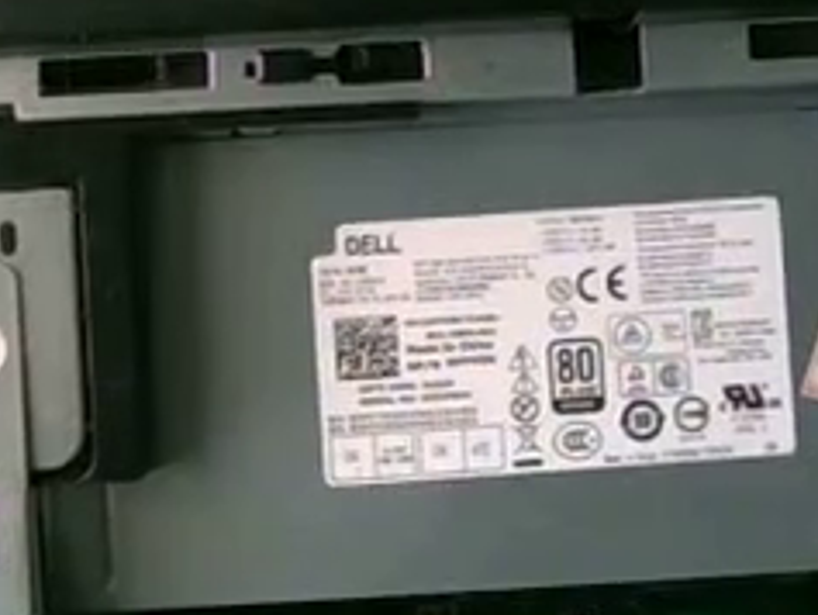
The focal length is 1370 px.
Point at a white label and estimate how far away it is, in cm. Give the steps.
Position in the image: (571, 336)
Opposite edges: (320, 358), (785, 327)
Size in pixels = sqrt((785 - 320)^2 + (358 - 327)^2) = 466 px
True size ≈ 7.6 cm
Distance from the camera = focal length * true size / size in pixels = 1370 * 7.6 / 466 = 22.3 cm
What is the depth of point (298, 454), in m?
0.223
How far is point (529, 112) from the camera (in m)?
0.224
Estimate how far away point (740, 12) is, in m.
0.216
